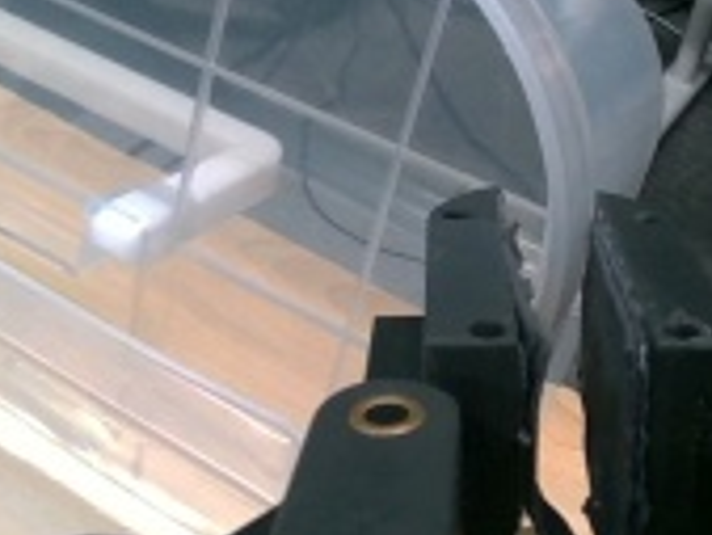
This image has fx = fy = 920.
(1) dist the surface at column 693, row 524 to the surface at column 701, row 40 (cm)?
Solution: 158.3cm or so.
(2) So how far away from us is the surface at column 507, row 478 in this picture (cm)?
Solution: Close to 8.3cm.
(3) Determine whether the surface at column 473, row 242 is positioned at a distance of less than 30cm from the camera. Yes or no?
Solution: yes
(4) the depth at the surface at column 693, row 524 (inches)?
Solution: 3.1in.
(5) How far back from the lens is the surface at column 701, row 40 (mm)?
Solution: Somewhere near 1498mm.
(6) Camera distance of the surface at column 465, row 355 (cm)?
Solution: Estimated at 8.0cm.
